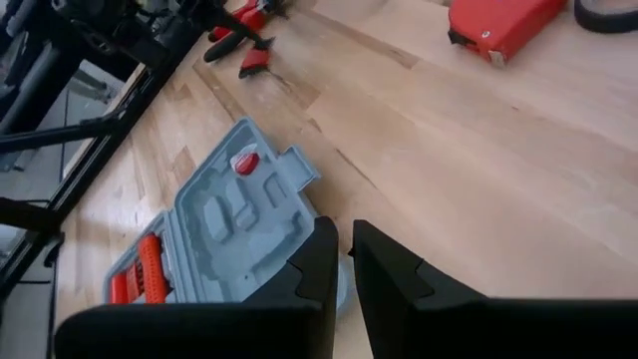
**Question:** Where is the case at pixel <224, 224> left-right relative to the gripper fingers, and how far in millimeters? No need to be exact.
**Answer:** Seen from the wrist camera, the case at pixel <224, 224> is offset from the fingertips by 91 millimetres to the left.

**Question:** What's the camera's distance to the case at pixel <224, 224> in millimeters? No need to be exact.
**Answer:** The case at pixel <224, 224> lies at roughly 284 millimetres from the camera.

